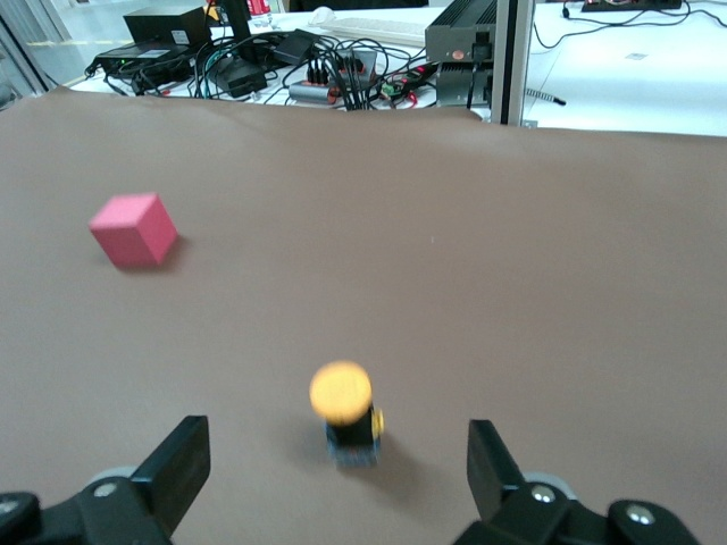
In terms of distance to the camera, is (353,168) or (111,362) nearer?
(111,362)

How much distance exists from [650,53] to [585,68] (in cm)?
12.4

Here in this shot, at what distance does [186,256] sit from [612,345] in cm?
45.2

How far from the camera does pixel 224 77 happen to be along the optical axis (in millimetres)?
931

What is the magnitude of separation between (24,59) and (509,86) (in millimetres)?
1166

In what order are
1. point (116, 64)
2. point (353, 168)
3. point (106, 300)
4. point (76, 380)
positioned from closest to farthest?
point (76, 380), point (106, 300), point (353, 168), point (116, 64)

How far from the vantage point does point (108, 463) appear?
0.34 meters

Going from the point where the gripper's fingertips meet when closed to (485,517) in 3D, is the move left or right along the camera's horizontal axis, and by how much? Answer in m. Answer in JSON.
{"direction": "right", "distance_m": 0.044}

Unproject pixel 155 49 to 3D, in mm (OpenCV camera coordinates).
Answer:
(-536, -577, 1104)

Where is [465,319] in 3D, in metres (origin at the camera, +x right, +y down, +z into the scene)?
(0.088, 0.038, 0.394)

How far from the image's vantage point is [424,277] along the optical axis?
1.440 feet

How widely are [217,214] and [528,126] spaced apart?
0.45m

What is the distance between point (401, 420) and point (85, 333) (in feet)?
1.11

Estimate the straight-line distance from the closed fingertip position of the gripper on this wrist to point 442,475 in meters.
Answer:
0.16

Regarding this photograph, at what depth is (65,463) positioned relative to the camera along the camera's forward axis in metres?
0.34

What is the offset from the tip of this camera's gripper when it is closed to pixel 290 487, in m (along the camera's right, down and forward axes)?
(-0.043, 0.085, 0.142)

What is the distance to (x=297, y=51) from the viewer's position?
3.313 ft

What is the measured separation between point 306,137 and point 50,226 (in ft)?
1.29

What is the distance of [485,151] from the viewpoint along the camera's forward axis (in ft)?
1.96

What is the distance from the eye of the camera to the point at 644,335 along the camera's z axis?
35.6cm

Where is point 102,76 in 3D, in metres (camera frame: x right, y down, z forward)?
(-0.709, -0.539, 1.170)

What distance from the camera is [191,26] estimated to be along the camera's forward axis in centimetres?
107.1

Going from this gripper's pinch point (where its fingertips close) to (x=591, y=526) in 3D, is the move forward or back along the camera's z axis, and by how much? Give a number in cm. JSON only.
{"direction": "back", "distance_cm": 6.3}

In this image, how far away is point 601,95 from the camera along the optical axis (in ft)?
2.28

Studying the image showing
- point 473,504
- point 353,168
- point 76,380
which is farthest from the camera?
point 353,168

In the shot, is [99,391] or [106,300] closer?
[99,391]

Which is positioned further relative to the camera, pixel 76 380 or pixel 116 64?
pixel 116 64
